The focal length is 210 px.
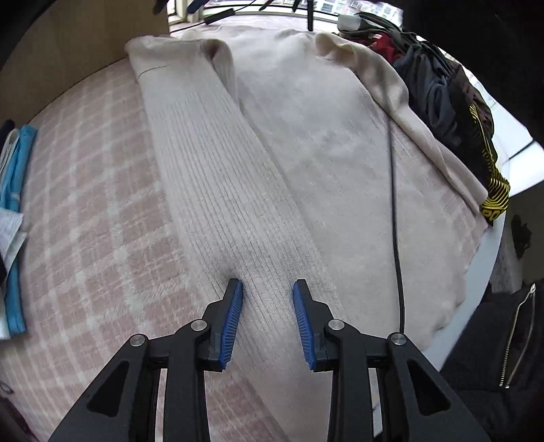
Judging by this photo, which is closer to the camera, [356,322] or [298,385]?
[298,385]

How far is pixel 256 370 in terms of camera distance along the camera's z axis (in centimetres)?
11.0

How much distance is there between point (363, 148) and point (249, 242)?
173 millimetres

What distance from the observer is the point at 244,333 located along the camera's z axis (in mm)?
113

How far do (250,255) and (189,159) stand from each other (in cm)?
7.9

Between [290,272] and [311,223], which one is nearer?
[290,272]

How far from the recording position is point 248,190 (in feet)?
0.440

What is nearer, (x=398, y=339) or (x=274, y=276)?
(x=398, y=339)

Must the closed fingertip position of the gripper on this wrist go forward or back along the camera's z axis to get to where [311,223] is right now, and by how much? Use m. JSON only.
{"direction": "forward", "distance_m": 0.033}

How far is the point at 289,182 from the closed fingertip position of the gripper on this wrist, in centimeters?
8.6

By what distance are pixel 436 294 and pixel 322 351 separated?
0.196 m

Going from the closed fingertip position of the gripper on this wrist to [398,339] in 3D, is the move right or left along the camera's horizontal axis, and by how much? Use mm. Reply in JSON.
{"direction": "right", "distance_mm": 52}

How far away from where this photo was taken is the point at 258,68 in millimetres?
223

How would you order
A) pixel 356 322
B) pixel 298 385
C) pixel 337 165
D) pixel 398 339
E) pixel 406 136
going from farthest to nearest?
pixel 406 136 → pixel 337 165 → pixel 356 322 → pixel 298 385 → pixel 398 339

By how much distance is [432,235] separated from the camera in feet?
0.625

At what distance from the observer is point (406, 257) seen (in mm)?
173

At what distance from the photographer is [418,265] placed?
0.174m

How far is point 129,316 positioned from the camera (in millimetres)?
117

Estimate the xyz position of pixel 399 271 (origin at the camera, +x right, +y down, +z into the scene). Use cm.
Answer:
(12.1, 3.9, 16.5)

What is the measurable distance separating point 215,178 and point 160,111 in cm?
8.8

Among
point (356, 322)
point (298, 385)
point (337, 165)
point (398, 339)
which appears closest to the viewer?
point (398, 339)

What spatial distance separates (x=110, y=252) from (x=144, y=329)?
0.064 meters

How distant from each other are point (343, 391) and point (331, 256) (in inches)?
4.71

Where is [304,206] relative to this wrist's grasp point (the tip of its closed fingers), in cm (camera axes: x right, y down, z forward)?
(2.8, -5.3, 3.6)

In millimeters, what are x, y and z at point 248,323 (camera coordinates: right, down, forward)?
(-12, 55, 114)

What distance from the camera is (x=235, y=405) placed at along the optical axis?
0.112 meters

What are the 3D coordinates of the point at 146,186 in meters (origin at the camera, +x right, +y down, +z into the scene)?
(-0.101, -0.036, 0.148)
